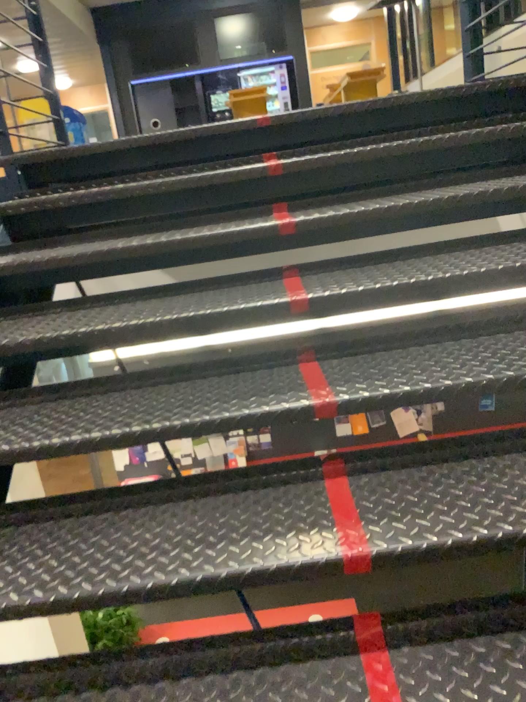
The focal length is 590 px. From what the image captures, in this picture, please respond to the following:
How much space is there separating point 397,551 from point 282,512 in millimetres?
246

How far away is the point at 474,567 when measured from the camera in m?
1.05

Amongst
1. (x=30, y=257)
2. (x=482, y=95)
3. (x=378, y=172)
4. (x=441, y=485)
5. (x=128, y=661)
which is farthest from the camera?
(x=482, y=95)

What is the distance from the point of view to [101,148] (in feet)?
7.51

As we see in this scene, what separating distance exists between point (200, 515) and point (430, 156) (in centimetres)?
153

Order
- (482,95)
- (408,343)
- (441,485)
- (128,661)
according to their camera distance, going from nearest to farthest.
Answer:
(128,661) < (441,485) < (408,343) < (482,95)

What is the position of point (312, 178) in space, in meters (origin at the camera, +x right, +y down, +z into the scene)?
(0.18, -0.58, 2.06)

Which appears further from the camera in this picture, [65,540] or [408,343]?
[408,343]

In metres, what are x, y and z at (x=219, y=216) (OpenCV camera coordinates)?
(-0.14, -0.43, 1.99)

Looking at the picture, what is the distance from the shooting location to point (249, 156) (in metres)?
2.20

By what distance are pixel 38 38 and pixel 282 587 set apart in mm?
3220

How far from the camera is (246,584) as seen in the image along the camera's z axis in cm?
103

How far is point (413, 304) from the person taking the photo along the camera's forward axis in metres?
1.53

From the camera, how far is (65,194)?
2037 mm

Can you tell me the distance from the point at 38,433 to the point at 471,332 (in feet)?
3.59

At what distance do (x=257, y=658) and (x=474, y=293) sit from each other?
1.02m

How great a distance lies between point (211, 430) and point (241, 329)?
0.37 meters

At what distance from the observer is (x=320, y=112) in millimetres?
2402

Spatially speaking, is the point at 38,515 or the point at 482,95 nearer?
the point at 38,515

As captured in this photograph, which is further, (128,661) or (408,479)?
(408,479)

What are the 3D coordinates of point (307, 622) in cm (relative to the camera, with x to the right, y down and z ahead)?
(8, 52, 108)

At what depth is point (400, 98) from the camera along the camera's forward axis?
2.24 metres

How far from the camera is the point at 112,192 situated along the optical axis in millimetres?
2035
